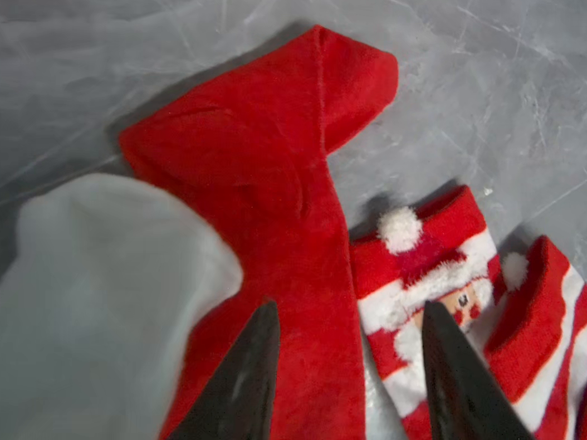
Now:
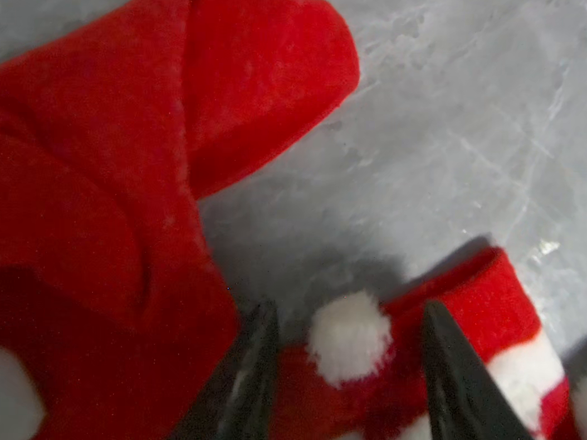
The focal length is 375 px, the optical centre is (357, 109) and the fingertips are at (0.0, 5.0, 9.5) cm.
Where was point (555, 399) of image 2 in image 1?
[493, 264]
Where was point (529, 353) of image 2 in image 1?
[481, 239]
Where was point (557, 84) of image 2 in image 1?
[487, 104]
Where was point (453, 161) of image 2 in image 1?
[439, 144]
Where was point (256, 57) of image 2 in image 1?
[357, 80]
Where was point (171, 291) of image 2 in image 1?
[316, 204]
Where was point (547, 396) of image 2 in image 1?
[490, 262]
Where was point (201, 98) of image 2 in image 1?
[325, 102]
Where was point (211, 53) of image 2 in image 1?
[329, 78]
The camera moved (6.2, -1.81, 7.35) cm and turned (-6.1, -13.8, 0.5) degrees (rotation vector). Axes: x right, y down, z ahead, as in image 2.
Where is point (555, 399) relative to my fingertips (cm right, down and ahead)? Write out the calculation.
Match in image 1: (493, 264)
Lens distortion: small
Without the rotation = (493, 264) rotated by (6.1, 13.8, -0.5) degrees = (600, 234)
Parallax in y = 234 − 399 = -165 px
Pixels from centre = 234 − 109 = 125 px
Depth = (focal length × move down − pixels from centre × move ahead) / parallax = (375 × (-1.81) − 125 × 7.35) / (-165) = (-678.75 − 918.75) / (-165) = -1597.5 / (-165) = 9.7 cm
Right of the camera ≈ 5.2 cm
Down from the camera ≈ 7.1 cm
Offset = (right, down, depth) − fingertips = (5.2, 7.1, 9.7) − (0.0, 5.0, 9.5) = (5.2, 2.1, 0.2) cm
Between the fingers? no
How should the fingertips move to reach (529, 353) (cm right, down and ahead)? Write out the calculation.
Match in image 1: (481, 239)
Lens distortion: small
Without the rotation = (481, 239) rotated by (6.1, 13.8, -0.5) degrees = (587, 206)
Parallax in y = 206 − 353 = -147 px
Pixels from centre = 206 − 109 = 97 px
Depth = (focal length × move down − pixels from centre × move ahead) / parallax = (375 × (-1.81) − 97 × 7.35) / (-147) = (-678.75 − 712.95) / (-147) = -1391.7 / (-147) = 9.5 cm
Right of the camera ≈ 4.4 cm
Down from the camera ≈ 5.8 cm
Offset = (right, down, depth) − fingertips = (4.4, 5.8, 9.5) − (0.0, 5.0, 9.5) = (4.4, 0.8, 0.0) cm
Between the fingers? maybe
